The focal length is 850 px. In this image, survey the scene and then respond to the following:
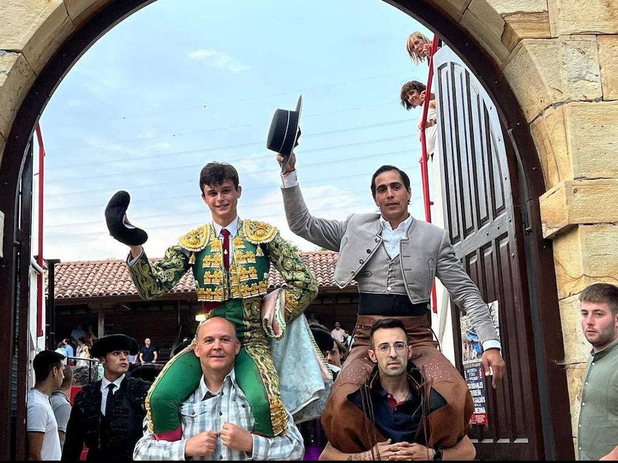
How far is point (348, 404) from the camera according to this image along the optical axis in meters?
3.73

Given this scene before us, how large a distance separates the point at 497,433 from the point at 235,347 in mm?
2188

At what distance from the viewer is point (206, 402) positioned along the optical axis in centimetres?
363

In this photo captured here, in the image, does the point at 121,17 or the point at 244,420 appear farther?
the point at 121,17

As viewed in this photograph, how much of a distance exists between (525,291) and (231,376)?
4.86 ft

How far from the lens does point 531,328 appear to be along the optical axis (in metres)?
4.13

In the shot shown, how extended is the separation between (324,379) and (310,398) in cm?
12

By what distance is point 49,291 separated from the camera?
339 inches

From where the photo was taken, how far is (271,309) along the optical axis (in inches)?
153

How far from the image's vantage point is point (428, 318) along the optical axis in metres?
4.29

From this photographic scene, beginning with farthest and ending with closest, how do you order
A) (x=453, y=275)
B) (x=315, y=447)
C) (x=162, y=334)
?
(x=162, y=334)
(x=315, y=447)
(x=453, y=275)

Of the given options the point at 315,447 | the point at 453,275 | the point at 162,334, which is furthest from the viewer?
the point at 162,334

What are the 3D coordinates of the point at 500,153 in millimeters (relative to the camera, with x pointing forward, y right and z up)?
(4736, 1061, 432)

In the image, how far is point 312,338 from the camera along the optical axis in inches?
164

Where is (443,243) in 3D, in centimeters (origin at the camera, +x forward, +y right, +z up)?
(426, 67, -6)

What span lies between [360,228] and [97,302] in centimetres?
1662

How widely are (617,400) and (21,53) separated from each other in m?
2.99

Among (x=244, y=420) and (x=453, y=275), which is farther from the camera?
(x=453, y=275)

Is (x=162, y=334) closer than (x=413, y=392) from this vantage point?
No

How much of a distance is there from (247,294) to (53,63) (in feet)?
4.94

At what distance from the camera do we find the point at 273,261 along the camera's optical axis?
409 cm

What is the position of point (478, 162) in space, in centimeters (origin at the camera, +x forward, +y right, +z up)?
(557, 111, 45)

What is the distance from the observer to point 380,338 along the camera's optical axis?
12.3 feet
